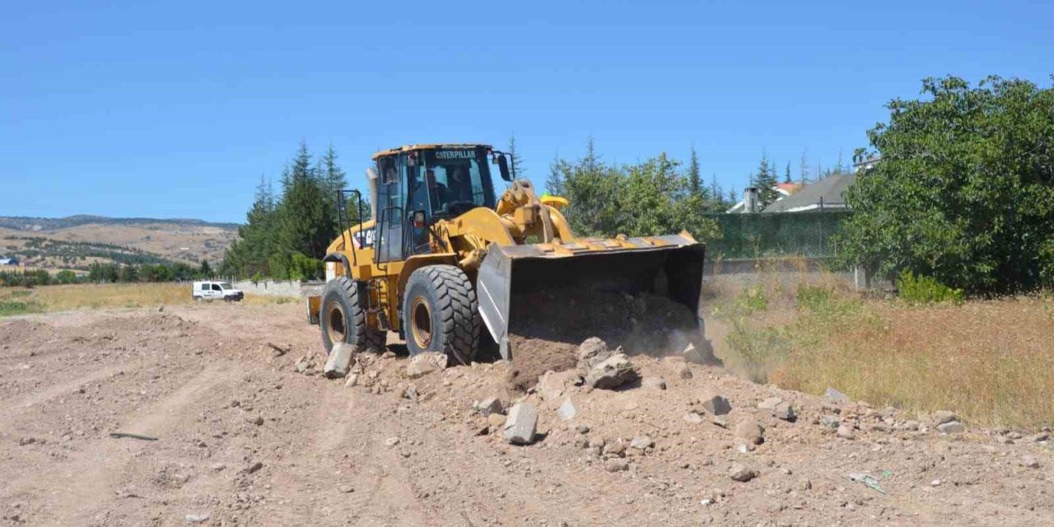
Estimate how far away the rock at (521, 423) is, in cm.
821.1
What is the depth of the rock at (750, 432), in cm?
768.8
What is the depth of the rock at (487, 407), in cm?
898.4
